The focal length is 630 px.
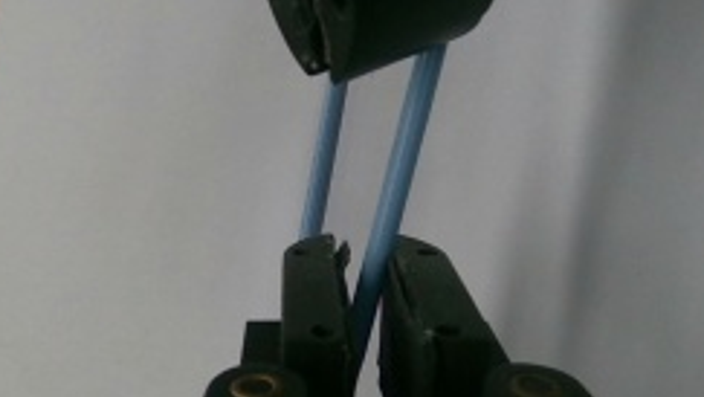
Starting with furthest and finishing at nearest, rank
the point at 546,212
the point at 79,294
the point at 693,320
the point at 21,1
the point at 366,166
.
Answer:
1. the point at 21,1
2. the point at 79,294
3. the point at 366,166
4. the point at 546,212
5. the point at 693,320

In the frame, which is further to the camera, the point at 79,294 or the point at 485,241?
the point at 79,294

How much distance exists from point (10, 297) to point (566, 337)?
0.784 feet

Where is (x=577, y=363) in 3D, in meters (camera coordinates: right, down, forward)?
(0.043, 0.032, 0.123)

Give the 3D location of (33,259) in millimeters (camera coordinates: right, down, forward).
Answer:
(-139, 26, 261)

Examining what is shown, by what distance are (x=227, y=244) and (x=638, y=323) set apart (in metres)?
0.117

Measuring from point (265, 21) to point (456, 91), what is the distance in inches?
3.23

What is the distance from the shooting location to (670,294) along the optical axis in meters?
0.118

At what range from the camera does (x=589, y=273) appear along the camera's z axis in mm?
128

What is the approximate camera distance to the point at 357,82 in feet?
0.591

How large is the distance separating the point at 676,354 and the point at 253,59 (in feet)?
0.493

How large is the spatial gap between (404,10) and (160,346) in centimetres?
15.3

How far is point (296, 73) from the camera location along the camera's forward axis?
7.68 inches

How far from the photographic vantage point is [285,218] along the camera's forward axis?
0.180m

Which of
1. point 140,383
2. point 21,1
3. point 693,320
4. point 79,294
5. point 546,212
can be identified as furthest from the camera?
point 21,1

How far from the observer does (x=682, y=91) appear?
12.8cm

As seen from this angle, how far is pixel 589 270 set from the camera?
128 millimetres

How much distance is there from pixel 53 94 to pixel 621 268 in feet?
0.866

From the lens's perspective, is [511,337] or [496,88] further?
[496,88]

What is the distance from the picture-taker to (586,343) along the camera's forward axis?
124 mm

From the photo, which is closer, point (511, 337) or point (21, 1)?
point (511, 337)

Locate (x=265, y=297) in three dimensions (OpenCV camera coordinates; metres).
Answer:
(-0.025, 0.028, 0.176)

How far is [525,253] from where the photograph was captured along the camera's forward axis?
0.447ft
